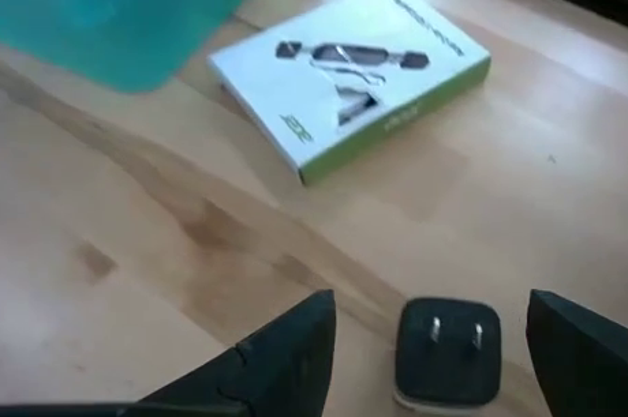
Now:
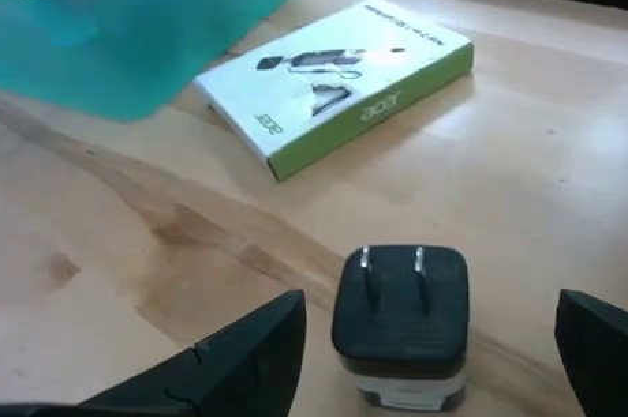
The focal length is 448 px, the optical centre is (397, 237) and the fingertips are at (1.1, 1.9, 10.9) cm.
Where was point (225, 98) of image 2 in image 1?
[247, 89]
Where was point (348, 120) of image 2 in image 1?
[374, 132]
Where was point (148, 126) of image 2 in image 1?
[154, 100]
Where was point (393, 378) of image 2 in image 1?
[435, 404]
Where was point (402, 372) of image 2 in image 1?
[444, 404]
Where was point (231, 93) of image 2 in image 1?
[251, 82]
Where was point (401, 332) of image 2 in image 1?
[449, 378]
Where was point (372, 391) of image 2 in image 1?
[410, 407]
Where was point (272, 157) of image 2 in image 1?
[303, 167]
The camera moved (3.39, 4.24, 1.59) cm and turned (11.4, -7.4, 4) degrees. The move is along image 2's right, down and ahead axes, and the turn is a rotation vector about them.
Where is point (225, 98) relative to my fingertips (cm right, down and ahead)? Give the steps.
Match in image 1: (247, 89)
Lens distortion: small
With the camera's turn undone = (247, 89) rotated by (-11.4, 7.4, -4) degrees = (308, 194)
Parallax in y = 194 - 98 = 96 px
Pixels from centre = 194 - 237 = -43 px
Depth = (focal length * move down - pixels from centre * move ahead) / parallax = (448 * 4.24 - (-43) * 1.59) / 96 = (1899.52 - (-68.37)) / 96 = 1967.89 / 96 = 20.5 cm
Right of the camera = (x - centre x) * depth / focal length = (225 - 397) * 20.5 / 448 = -7.9 cm
Down from the camera = (y - centre y) * depth / focal length = (98 - 237) * 20.5 / 448 = -6.4 cm
Offset = (right, down, depth) - fingertips = (-7.9, -6.4, 20.5) - (1.1, 1.9, 10.9) = (-9.0, -8.3, 9.6) cm
Would the fingertips close on that exact spot? no
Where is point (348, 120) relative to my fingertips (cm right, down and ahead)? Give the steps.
Match in image 1: (374, 132)
Lens distortion: small
With the camera's turn undone = (374, 132) rotated by (-11.4, 7.4, -4) degrees = (428, 223)
Parallax in y = 223 - 120 = 103 px
Pixels from centre = 223 - 237 = -14 px
Depth = (focal length * move down - pixels from centre * move ahead) / parallax = (448 * 4.24 - (-14) * 1.59) / 103 = (1899.52 - (-22.26)) / 103 = 1921.78 / 103 = 18.7 cm
Right of the camera = (x - centre x) * depth / focal length = (348 - 397) * 18.7 / 448 = -2.0 cm
Down from the camera = (y - centre y) * depth / focal length = (120 - 237) * 18.7 / 448 = -4.9 cm
Offset = (right, down, depth) - fingertips = (-2.0, -4.9, 18.7) - (1.1, 1.9, 10.9) = (-3.1, -6.8, 7.8) cm
Would the fingertips close on that exact spot? no
